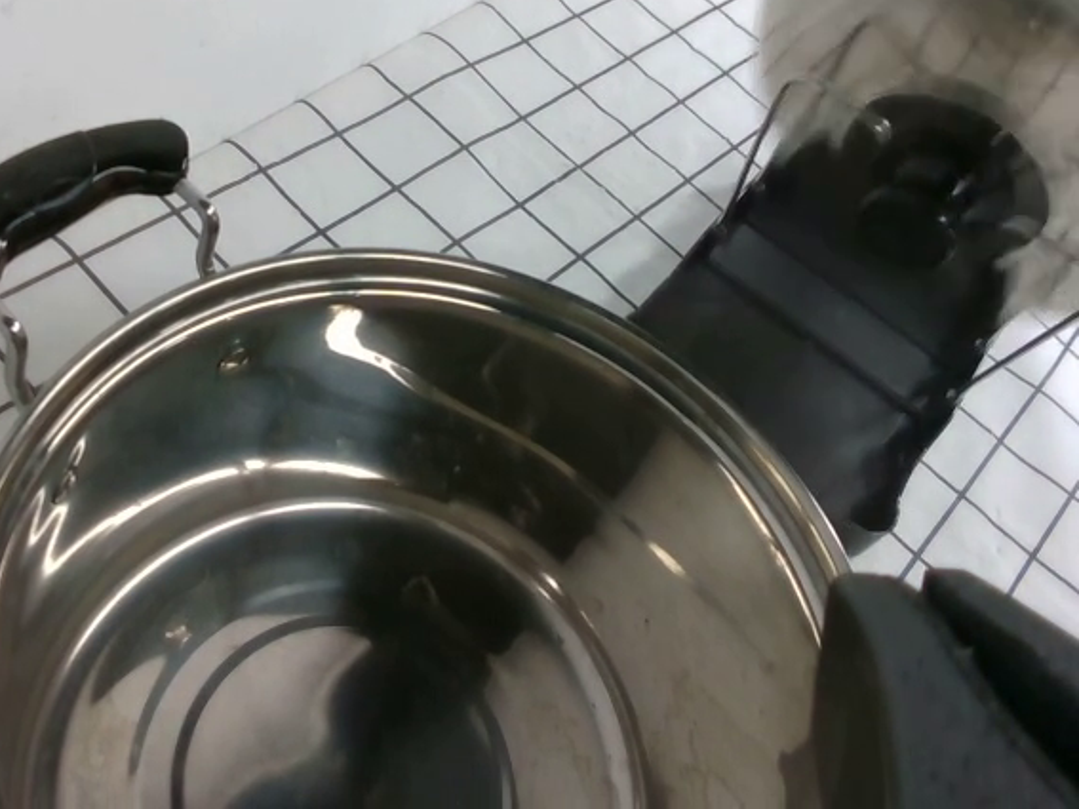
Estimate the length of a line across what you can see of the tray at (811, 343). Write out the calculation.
Physical size: about 13.8 cm
Edge pixels: (761, 175), (967, 381)
Size in the image = sqrt((967 - 761)^2 + (381 - 175)^2) = 291 px
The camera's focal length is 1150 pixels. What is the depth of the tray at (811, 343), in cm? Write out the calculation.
Depth = focal length * physical size / size in the image = 1150 * 13.8 / 291 = 54.5 cm
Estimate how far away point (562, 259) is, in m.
0.533
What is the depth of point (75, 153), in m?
0.281
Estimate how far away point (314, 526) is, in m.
0.384
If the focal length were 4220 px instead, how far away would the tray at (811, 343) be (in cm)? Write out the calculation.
Depth = focal length * physical size / size in the image = 4220 * 13.8 / 291 = 200.1 cm
